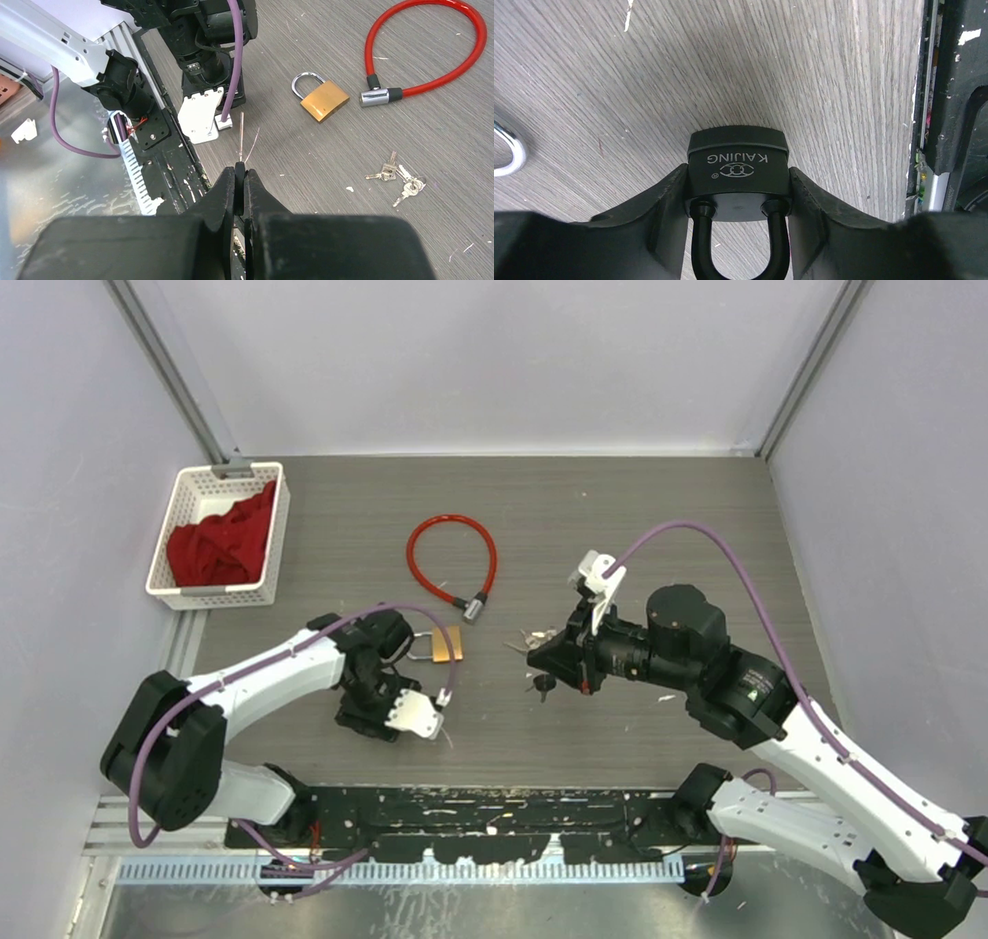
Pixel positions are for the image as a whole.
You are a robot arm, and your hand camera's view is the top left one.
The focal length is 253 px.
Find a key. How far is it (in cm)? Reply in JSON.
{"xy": [239, 182], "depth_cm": 12.0}
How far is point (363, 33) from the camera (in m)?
0.470
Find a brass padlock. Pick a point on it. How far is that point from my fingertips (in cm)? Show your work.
Where the fingertips would meet: pixel (238, 173), depth ≈ 14.9 cm
Brass padlock: pixel (324, 99), depth ≈ 42.9 cm
Ahead = object depth − fingertip depth = 42.9 − 14.9 = 28.0 cm
Right of the fingertips ≈ 14.0 cm
Down from the fingertips ≈ -9.3 cm
Distance = √(ahead² + right² + down²) = √(28.0² + 14.0² + (-9.3)²) = 32.7 cm
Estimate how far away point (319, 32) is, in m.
0.498
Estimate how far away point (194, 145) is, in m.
0.488
